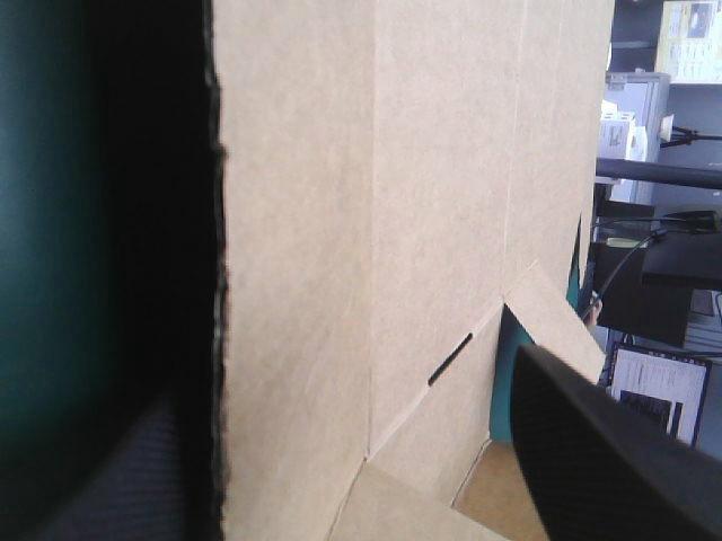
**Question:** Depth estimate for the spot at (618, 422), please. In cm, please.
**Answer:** 8.5 cm.

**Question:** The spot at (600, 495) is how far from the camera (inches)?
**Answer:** 3.2 in.

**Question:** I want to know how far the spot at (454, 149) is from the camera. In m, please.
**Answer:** 0.247 m.

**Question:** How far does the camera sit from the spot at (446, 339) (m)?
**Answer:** 0.271 m.

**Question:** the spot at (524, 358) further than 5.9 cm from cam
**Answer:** Yes.

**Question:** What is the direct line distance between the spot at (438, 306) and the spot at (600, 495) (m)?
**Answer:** 0.175 m.

